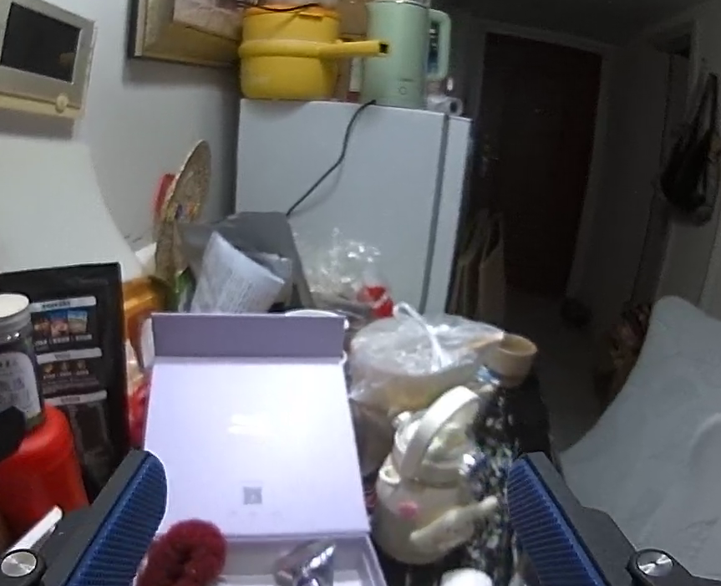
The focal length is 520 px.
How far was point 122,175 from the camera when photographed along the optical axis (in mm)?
828

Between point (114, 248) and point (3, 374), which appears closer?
point (3, 374)

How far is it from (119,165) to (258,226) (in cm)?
32.8

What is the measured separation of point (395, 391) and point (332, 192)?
0.644 meters

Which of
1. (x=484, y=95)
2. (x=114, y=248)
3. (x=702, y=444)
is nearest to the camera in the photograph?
(x=702, y=444)

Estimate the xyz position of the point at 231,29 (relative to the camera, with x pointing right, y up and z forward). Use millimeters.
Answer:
(-287, 602, 1036)

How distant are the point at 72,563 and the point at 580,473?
3.391 feet

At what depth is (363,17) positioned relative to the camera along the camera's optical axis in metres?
1.126

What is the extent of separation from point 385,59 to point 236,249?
0.603 meters

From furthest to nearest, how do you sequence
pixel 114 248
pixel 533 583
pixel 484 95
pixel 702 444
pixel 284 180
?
pixel 484 95
pixel 284 180
pixel 114 248
pixel 702 444
pixel 533 583

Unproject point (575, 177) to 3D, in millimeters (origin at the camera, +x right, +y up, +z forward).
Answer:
(1643, 888, 3633)

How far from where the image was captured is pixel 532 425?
0.785 metres

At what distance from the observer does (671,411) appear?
772mm

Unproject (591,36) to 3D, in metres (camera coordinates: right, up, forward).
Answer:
(1.747, 1.937, 3.255)

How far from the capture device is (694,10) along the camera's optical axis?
1.827m

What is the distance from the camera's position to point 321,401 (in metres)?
0.566

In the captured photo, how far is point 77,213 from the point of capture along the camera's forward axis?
66.4cm

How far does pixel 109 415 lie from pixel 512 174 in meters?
3.663

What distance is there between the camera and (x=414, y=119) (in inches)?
41.18

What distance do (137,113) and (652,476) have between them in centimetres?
110.0

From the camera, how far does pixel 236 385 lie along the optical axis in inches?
22.03

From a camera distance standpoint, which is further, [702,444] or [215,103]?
[215,103]

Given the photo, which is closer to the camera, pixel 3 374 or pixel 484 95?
pixel 3 374
